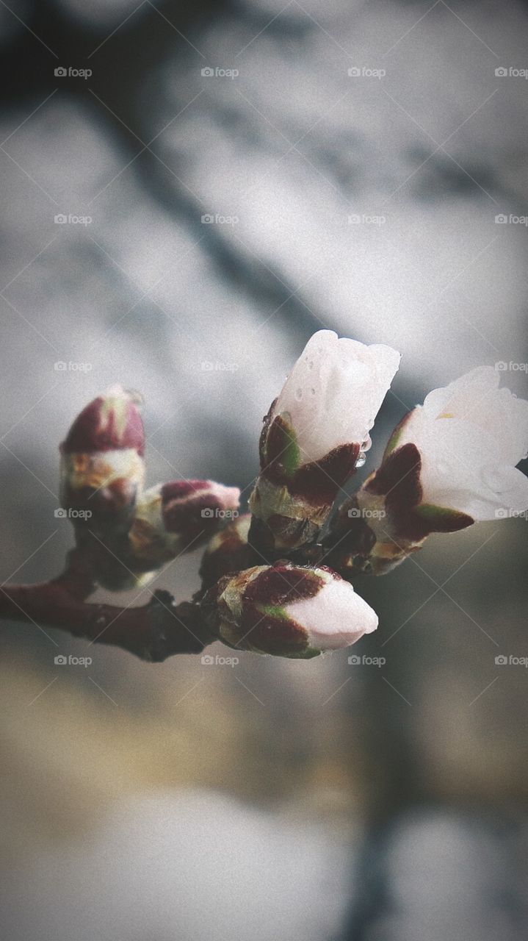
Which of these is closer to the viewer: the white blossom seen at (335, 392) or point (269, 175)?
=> The white blossom seen at (335, 392)
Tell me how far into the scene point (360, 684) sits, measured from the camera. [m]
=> ~0.12m
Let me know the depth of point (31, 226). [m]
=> ~0.12m
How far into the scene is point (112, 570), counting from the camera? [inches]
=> ~4in
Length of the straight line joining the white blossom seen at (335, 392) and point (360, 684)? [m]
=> ~0.03m
